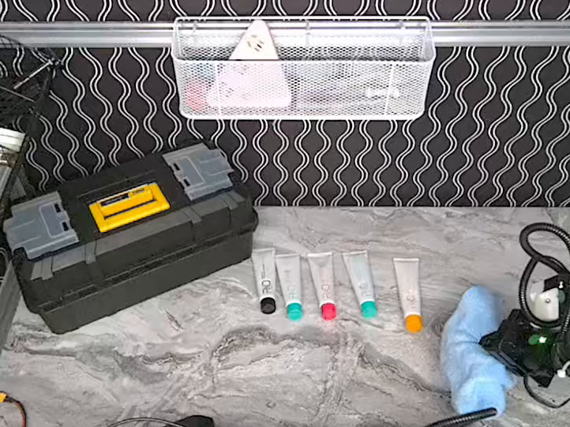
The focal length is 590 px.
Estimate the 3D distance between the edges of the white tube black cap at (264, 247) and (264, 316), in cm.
15.4
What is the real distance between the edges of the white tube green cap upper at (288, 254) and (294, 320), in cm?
14.5
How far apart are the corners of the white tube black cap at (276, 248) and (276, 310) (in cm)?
14.4
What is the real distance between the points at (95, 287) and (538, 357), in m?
0.673
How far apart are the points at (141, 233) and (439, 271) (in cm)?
56.0
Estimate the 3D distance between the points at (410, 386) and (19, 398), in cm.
64.5
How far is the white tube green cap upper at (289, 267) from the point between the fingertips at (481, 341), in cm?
38.9
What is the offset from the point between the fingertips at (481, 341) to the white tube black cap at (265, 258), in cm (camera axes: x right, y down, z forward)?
-33.0, -13.0, 25.3
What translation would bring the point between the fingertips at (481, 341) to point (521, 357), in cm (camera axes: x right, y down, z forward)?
1.4, 0.9, -11.0
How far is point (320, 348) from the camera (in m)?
1.029
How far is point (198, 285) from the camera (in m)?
1.108
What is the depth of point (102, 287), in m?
0.971
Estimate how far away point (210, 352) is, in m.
1.013
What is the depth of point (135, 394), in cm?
96.6
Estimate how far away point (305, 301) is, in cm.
108.4
